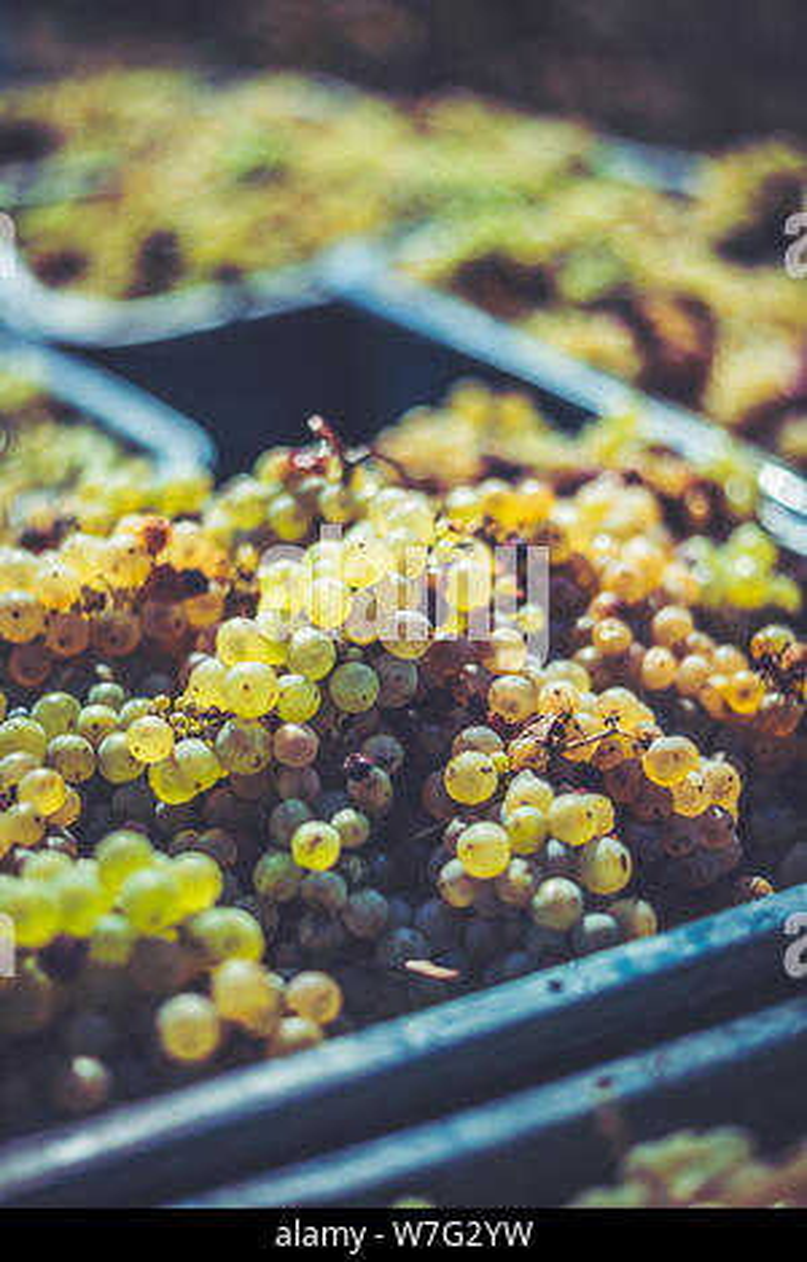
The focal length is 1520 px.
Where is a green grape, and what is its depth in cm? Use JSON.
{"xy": [82, 900], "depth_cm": 29.2}
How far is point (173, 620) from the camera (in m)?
0.368
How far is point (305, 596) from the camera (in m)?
0.346
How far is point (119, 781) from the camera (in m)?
0.339
